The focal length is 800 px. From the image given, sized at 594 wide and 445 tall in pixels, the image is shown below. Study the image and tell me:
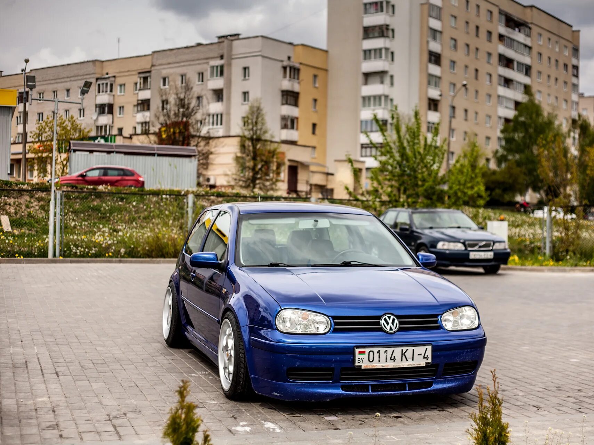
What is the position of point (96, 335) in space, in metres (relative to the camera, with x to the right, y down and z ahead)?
(-2.25, 1.26, 8.95)

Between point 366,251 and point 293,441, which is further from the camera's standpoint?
point 366,251

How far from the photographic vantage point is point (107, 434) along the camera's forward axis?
492 cm

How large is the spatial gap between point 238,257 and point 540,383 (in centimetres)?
281

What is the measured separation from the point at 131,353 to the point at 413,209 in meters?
15.1

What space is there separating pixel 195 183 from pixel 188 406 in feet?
130

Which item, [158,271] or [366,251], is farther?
[158,271]

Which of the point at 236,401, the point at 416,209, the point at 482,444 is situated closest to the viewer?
the point at 482,444

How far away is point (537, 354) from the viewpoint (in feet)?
27.2

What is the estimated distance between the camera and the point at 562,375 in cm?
717

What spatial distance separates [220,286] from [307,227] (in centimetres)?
99

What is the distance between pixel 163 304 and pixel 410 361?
24.2ft

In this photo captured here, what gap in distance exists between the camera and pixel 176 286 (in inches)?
320

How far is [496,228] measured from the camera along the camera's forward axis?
24.8 meters

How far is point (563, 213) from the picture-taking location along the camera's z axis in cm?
2401

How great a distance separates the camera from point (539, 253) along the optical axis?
24.8 metres

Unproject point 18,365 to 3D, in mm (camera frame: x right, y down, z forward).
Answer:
(-2447, 1263, 7053)

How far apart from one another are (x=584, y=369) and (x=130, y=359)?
429 cm

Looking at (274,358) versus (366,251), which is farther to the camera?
(366,251)

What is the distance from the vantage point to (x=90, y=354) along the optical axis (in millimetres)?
7737

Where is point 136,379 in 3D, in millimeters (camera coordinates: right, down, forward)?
(-1338, 1308, 6654)

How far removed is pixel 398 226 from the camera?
21563mm

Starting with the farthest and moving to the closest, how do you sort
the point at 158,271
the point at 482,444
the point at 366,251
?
the point at 158,271, the point at 366,251, the point at 482,444
